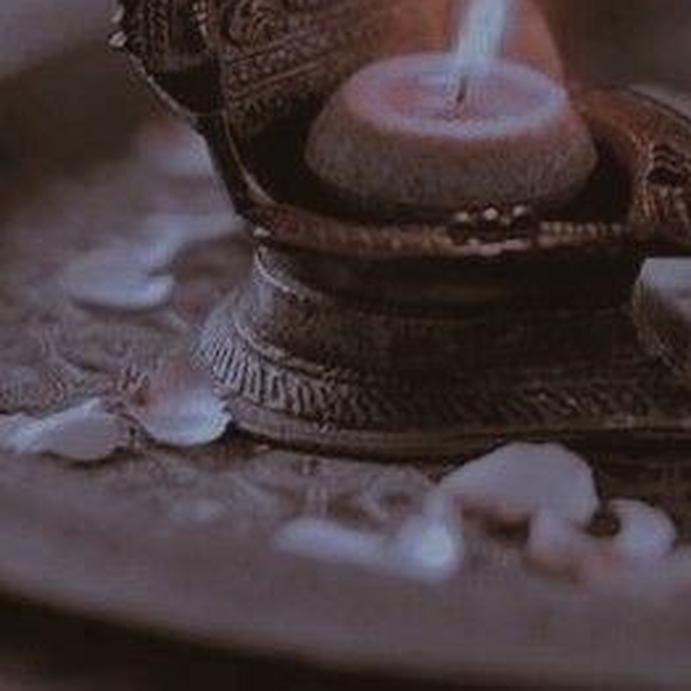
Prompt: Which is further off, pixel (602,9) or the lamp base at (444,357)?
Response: Pixel (602,9).

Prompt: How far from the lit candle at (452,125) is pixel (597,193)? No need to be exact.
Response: 1 inch.

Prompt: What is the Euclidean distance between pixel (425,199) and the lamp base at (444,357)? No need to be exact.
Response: 1 inch.

